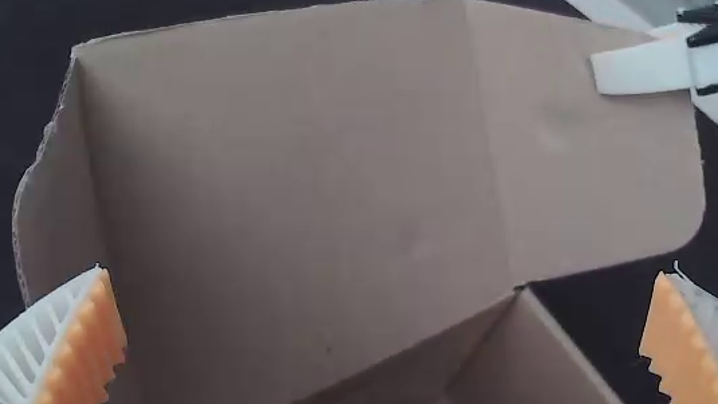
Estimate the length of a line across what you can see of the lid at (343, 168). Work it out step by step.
Physical size: about 12.9 cm
Endpoints: (279, 11), (416, 344)
Size in pixels = sqrt((416 - 279)^2 + (344 - 11)^2) = 360 px
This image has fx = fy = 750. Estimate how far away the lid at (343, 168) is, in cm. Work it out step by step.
Depth = focal length * physical size / size in pixels = 750 * 12.9 / 360 = 26.9 cm
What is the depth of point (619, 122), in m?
0.284
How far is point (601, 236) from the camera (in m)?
0.291
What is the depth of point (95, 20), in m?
0.504
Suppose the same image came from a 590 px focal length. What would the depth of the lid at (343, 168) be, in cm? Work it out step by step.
Depth = focal length * physical size / size in pixels = 590 * 12.9 / 360 = 21.1 cm
